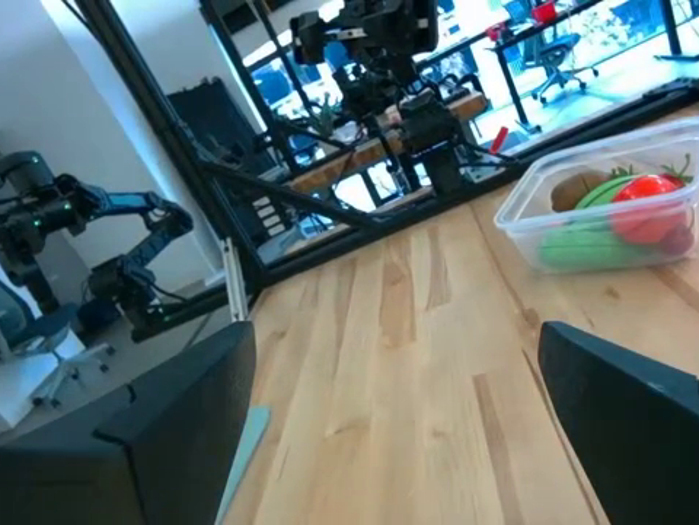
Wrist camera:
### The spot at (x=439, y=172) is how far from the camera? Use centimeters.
73.5 cm

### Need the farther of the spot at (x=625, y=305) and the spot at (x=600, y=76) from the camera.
the spot at (x=600, y=76)

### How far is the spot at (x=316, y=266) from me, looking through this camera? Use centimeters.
80.8 cm

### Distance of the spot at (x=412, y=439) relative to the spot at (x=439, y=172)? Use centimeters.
48.3 cm

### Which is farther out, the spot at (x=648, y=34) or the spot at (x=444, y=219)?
the spot at (x=648, y=34)

